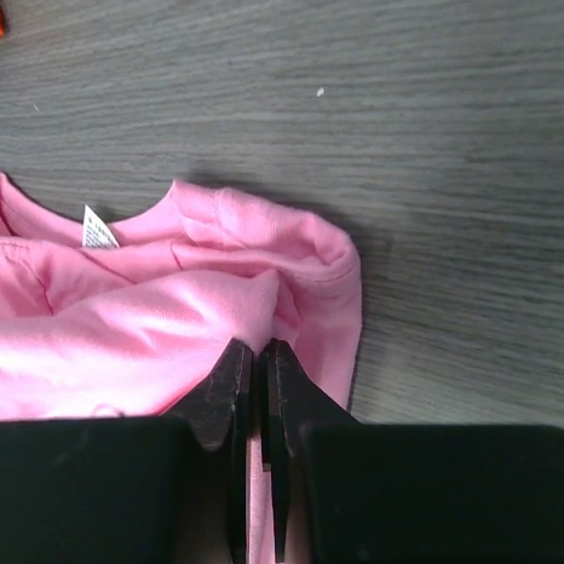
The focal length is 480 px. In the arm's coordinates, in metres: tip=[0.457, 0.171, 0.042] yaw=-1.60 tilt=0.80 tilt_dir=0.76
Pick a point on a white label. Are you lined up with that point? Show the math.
White label: pixel (96, 235)
Spot straight below the gripper: (303, 323)
Error right in the picture ≈ -0.105 m
Error up in the picture ≈ 0.018 m
Picture right, in the arm's axes = (cos(yaw), sin(yaw)) = (cos(-1.60), sin(-1.60)) = (-0.029, -1.000)
Picture up, in the arm's axes = (-sin(yaw), cos(yaw)) = (1.000, -0.029)
Move = error right * picture right + error up * picture up = -0.105 * (-0.029, -1.000) + 0.018 * (1.000, -0.029) = (0.021, 0.104) m
Target = tip + move = (0.457, 0.171) + (0.021, 0.104) = (0.478, 0.275) m
Length of the move = sqrt(0.021^2 + 0.104^2) = 0.106 m
Lined up (within 0.02 m)? 0.106 >= 0.02, so no
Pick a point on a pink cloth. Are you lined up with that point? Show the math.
Pink cloth: pixel (88, 332)
Spot straight below the gripper: (303, 323)
Error right in the picture ≈ -0.072 m
Error up in the picture ≈ -0.009 m
Picture right, in the arm's axes = (cos(yaw), sin(yaw)) = (cos(-1.60), sin(-1.60)) = (-0.029, -1.000)
Picture up, in the arm's axes = (-sin(yaw), cos(yaw)) = (1.000, -0.029)
Move = error right * picture right + error up * picture up = -0.072 * (-0.029, -1.000) + (-0.009) * (1.000, -0.029) = (-0.007, 0.072) m
Target = tip + move = (0.457, 0.171) + (-0.007, 0.072) = (0.450, 0.243) m
Length of the move = sqrt((-0.007)^2 + 0.072^2) = 0.072 m
Lined up (within 0.02 m)? 0.072 >= 0.02, so no
